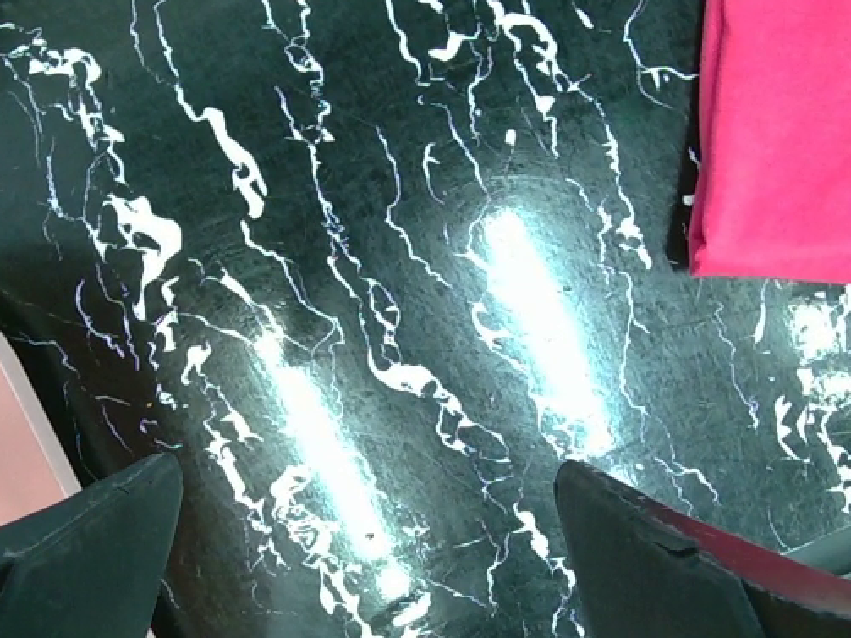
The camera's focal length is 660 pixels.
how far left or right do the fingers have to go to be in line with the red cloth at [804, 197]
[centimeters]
Right: 19.0 cm.
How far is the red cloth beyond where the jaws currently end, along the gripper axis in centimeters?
About 17.1 cm.
